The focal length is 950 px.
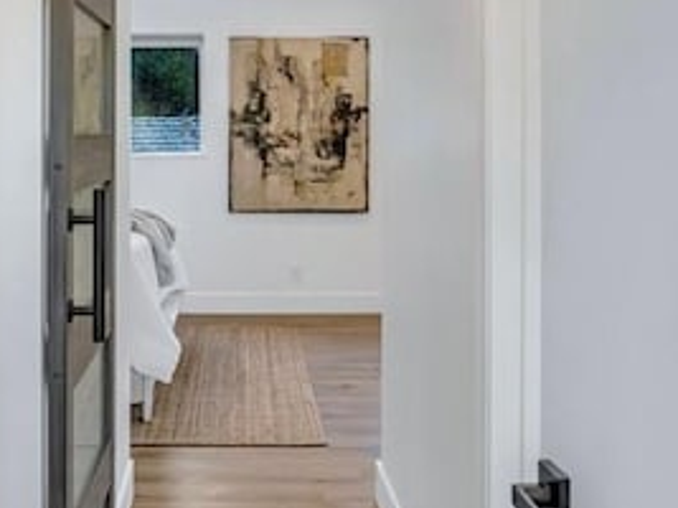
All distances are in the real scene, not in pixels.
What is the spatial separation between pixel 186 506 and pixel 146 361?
39.6 inches

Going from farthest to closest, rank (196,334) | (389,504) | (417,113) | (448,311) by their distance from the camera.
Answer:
(196,334), (389,504), (417,113), (448,311)

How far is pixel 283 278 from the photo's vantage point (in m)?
7.60

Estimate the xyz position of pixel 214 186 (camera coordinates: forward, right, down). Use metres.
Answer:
(7.49, -1.00, -0.54)

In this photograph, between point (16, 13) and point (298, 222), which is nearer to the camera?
point (16, 13)

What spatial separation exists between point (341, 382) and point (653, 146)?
4.74 m

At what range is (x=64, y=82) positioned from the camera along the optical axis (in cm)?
176

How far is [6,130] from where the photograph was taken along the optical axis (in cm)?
183

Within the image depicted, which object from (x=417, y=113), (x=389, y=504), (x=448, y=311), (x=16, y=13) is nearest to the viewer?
(x=16, y=13)

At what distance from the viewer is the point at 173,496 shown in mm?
3597

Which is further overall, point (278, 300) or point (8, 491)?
point (278, 300)

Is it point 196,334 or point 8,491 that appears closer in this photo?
point 8,491

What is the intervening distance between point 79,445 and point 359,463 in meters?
2.04

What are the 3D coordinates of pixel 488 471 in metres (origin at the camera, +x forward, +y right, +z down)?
(1.99, 0.30, 0.44)

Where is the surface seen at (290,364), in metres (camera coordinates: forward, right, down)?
(5.95, -0.31, 0.68)

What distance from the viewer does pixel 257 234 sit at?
757 centimetres

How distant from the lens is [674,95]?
0.86 metres

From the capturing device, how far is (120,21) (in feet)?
9.82

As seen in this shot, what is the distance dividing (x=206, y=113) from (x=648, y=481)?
266 inches

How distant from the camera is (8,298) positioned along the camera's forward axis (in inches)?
73.2

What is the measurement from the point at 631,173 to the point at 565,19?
10.6 inches

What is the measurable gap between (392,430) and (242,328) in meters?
3.83

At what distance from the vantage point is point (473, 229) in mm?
2088
